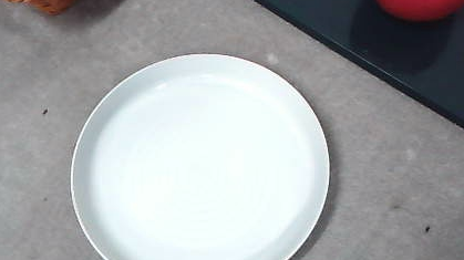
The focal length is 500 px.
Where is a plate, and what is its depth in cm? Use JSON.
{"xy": [200, 164], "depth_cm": 37.4}
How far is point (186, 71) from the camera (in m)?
0.394
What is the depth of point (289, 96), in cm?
36.8
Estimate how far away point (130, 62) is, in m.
0.416
